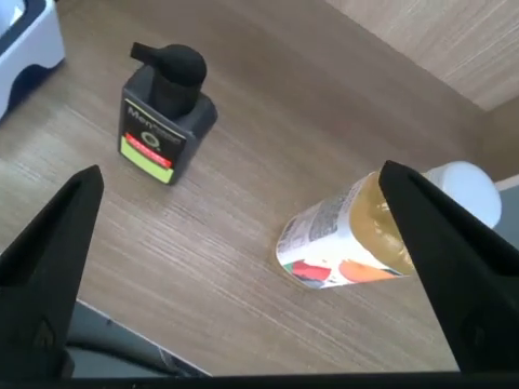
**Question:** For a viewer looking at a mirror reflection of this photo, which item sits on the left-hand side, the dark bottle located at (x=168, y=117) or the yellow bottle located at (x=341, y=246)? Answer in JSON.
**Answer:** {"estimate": "the yellow bottle"}

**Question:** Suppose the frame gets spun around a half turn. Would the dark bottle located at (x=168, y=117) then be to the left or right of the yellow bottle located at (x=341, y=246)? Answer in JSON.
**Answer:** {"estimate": "right"}

